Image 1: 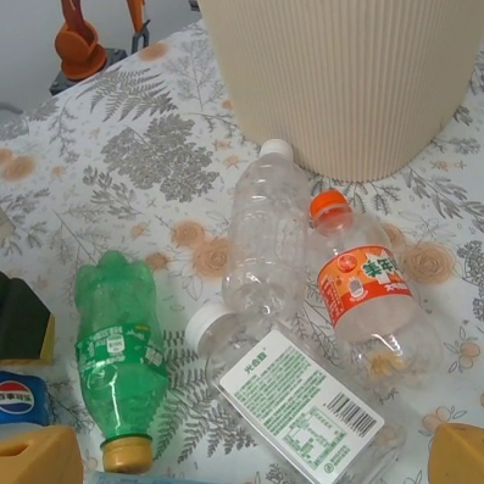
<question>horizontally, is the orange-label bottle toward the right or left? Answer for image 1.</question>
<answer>Right</answer>
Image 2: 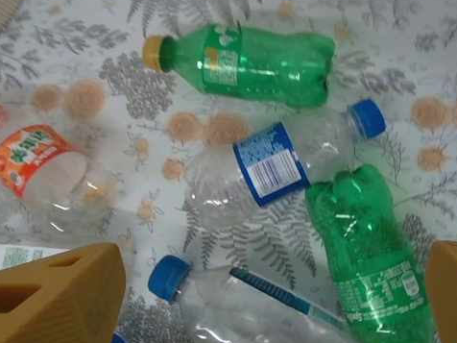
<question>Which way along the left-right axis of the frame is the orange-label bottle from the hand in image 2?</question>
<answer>Left</answer>
